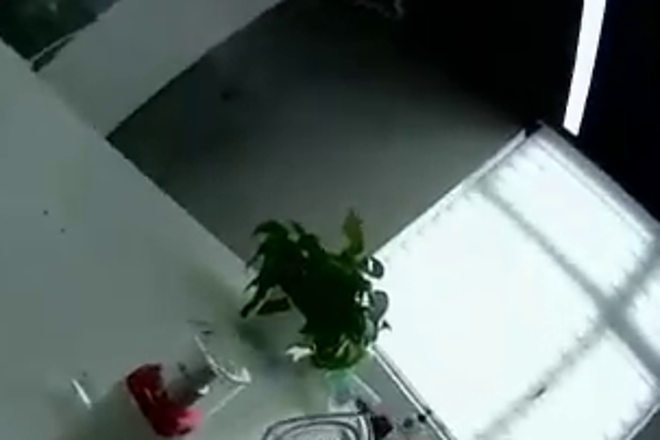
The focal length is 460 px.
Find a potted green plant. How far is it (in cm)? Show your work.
Location: (325, 284)
Edge pixels: (306, 230), (321, 368)
Size in the image = sqrt((321 - 306)^2 + (368 - 230)^2) = 139 px
Real size: about 32.6 cm
Depth = focal length * real size / size in the image = 460 * 32.6 / 139 = 107.9 cm
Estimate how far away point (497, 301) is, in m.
2.458
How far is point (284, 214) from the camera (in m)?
2.889
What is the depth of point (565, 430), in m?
2.090
